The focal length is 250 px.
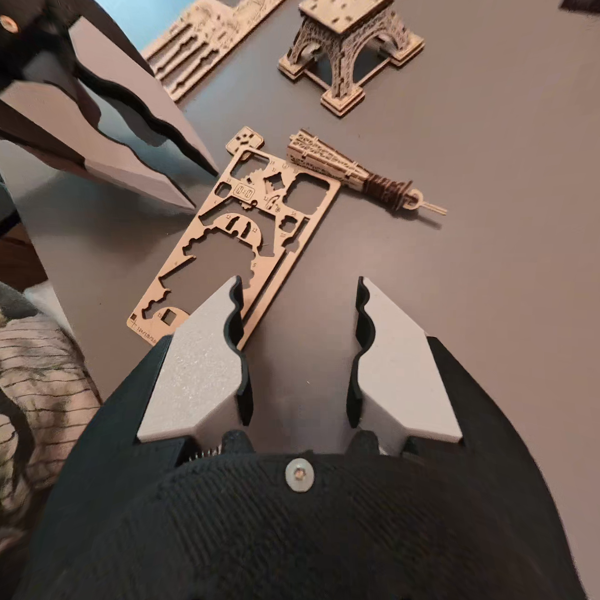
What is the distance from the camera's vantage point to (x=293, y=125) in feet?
0.664

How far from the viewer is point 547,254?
14.3 cm

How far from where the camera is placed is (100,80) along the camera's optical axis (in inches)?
5.96

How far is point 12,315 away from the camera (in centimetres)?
20.7

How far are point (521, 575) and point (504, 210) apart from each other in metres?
0.176

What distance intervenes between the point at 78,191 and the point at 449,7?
1.150 ft

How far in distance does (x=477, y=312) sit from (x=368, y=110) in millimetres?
166

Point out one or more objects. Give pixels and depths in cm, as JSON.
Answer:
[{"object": "spire", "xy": [353, 178], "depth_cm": 16.6}, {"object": "sheet", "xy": [246, 240], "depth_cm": 18.1}]

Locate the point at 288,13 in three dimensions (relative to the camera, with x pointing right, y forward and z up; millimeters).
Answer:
(-10, 234, 266)

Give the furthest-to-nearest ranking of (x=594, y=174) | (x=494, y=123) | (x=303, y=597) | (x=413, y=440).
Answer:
(x=494, y=123)
(x=594, y=174)
(x=413, y=440)
(x=303, y=597)

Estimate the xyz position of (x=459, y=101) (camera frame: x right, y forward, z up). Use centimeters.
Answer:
(11.2, 17.7, 14.0)

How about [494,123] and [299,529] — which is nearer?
[299,529]

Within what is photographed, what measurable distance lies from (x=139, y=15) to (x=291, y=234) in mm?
342

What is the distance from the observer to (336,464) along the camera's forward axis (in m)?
0.051

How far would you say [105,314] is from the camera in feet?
0.644

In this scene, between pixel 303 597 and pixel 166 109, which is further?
pixel 166 109

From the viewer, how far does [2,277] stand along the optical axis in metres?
0.712

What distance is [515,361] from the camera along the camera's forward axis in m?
0.134
